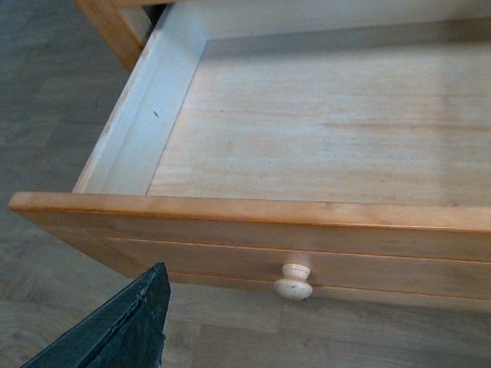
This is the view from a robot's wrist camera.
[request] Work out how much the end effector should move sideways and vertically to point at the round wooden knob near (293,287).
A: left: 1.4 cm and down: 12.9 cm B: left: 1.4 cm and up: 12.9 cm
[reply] A
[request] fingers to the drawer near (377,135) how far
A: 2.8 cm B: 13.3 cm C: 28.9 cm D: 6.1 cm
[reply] C
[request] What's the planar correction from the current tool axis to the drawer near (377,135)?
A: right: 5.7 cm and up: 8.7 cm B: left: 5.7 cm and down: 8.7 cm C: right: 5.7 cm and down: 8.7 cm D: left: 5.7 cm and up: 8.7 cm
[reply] C
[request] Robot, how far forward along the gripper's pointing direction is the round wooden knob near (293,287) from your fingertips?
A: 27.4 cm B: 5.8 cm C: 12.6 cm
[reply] C
